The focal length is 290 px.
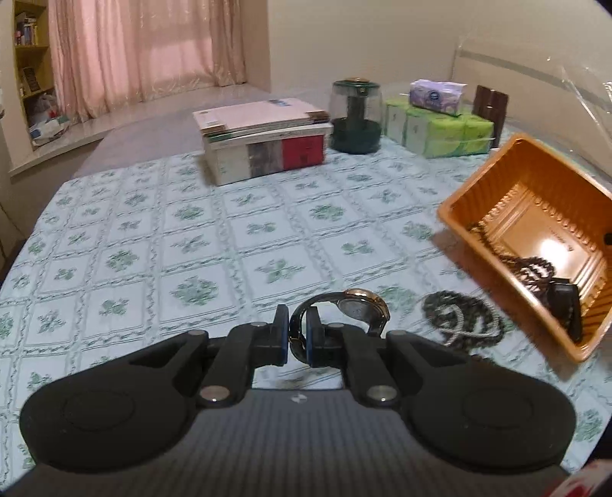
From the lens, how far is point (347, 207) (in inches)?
15.93

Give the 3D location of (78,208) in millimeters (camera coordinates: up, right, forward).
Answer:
(66, -422, 425)

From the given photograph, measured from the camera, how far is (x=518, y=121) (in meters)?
1.08

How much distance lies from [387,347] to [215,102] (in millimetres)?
1314

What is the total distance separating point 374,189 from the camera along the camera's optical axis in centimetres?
44.0

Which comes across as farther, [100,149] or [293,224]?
[100,149]

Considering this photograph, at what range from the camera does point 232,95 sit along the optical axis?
129.8 centimetres

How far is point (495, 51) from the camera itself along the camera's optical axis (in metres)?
1.05

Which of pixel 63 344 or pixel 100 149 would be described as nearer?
pixel 63 344

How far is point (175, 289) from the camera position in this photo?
0.28m

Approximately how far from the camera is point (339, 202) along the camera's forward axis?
415mm

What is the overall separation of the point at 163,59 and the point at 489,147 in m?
1.88

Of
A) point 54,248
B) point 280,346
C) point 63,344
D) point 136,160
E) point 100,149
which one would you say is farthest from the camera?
point 100,149

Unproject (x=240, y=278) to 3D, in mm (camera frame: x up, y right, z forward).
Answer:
(-38, -62, 299)

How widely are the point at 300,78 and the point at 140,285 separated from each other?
4.094 feet

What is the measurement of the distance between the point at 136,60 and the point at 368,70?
1.45 metres

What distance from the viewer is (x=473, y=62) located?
1229mm

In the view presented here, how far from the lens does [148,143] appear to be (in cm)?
70.1

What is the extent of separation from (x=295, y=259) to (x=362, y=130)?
359mm

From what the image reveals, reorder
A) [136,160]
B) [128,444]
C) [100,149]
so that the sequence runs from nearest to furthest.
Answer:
[128,444]
[136,160]
[100,149]

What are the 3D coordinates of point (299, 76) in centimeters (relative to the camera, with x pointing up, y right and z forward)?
(78.6, 0.3, 119.0)

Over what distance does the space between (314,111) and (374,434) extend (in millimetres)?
526

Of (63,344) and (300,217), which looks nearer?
(63,344)
